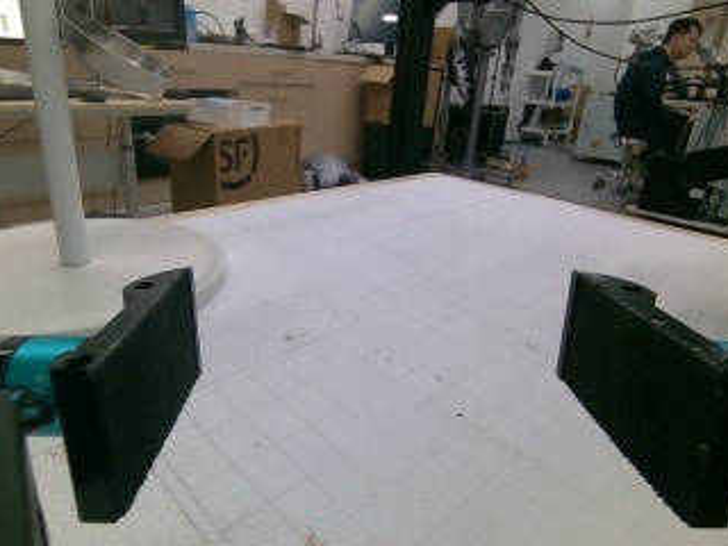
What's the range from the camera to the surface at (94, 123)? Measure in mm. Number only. 2023
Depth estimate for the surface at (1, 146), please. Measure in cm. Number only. 203.4
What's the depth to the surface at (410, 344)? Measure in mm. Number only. 300
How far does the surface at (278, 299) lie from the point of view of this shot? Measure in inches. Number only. 13.4
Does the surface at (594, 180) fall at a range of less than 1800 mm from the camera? no
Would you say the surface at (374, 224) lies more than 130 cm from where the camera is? no
